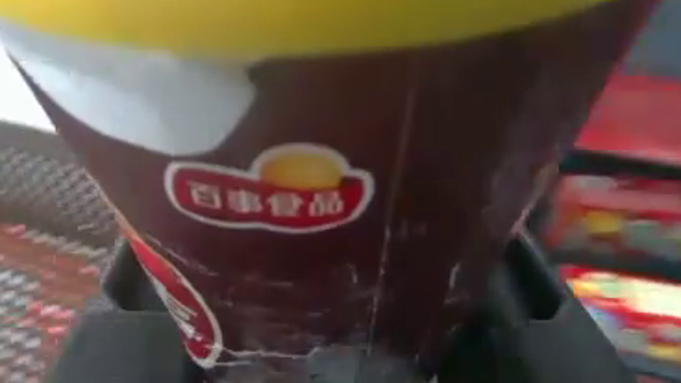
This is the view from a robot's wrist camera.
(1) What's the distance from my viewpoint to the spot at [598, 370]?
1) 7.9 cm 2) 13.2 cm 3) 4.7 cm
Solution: 1
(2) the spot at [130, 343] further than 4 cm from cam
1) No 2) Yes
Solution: 2
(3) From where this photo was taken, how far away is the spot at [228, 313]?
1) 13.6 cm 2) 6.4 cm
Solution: 2
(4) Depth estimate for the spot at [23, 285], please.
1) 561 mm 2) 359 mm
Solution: 2
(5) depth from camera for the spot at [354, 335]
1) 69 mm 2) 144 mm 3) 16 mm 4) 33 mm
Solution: 1
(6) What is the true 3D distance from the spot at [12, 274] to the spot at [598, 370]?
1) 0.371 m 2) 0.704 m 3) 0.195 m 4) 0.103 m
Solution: 1
